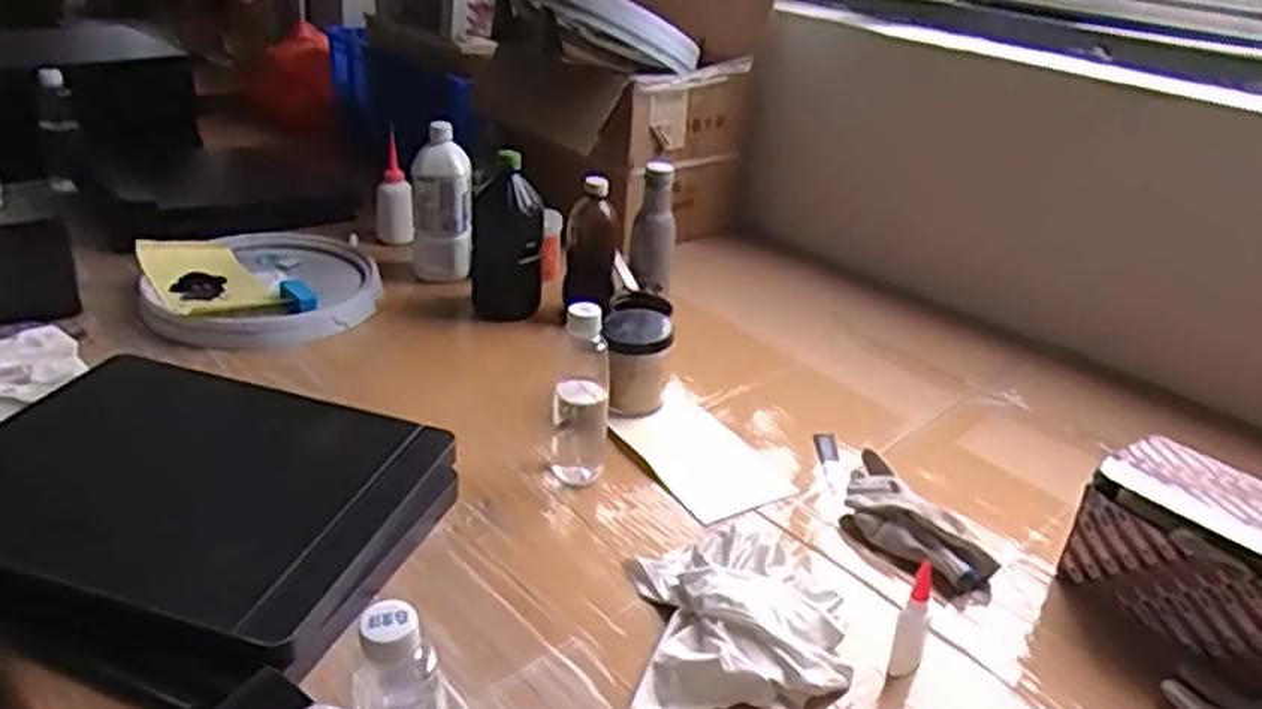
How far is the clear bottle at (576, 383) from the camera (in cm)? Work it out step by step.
Edges: (587, 302), (574, 486)
Actual span ≈ 18.4 cm
Span in the image = √((587 - 574)² + (486 - 302)²) = 184 px
Focal length ≈ 920 px
Distance from the camera = focal length × actual span / span in the image = 920 × 18.4 / 184 = 92.0 cm
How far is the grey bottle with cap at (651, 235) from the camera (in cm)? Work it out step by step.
Edges: (662, 160), (646, 290)
Actual span ≈ 18.9 cm
Span in the image = √((662 - 646)² + (290 - 160)²) = 131 px
Distance from the camera = focal length × actual span / span in the image = 920 × 18.9 / 131 = 132.7 cm
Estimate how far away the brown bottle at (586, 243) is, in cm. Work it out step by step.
Edges: (596, 172), (588, 301)
Actual span ≈ 17.7 cm
Span in the image = √((596 - 588)² + (301 - 172)²) = 129 px
Distance from the camera = focal length × actual span / span in the image = 920 × 17.7 / 129 = 126.2 cm
